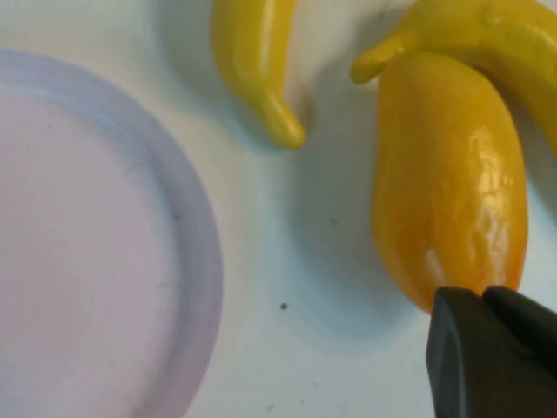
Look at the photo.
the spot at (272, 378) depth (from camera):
24.7 cm
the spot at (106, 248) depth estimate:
23.6 cm
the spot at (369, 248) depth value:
26.4 cm
